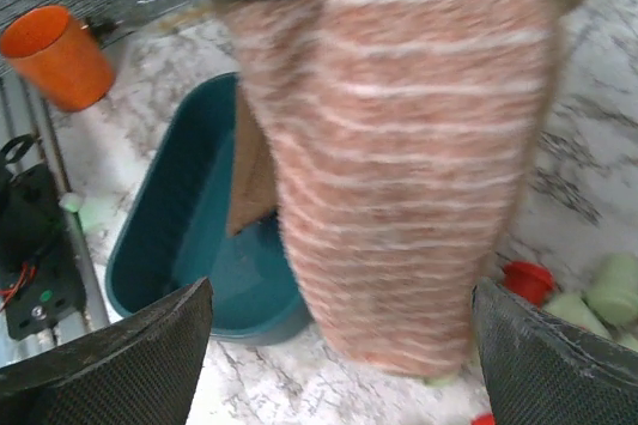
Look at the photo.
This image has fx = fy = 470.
The separation between the fingertips and the dark teal storage basket at (174, 242) measures 12 inches.
Taken left-right from the claw, the green-lidded cup at (613, 296) is located 7 inches to the right.
Measured against the claw, the pink striped cloth at (398, 83) lies right.
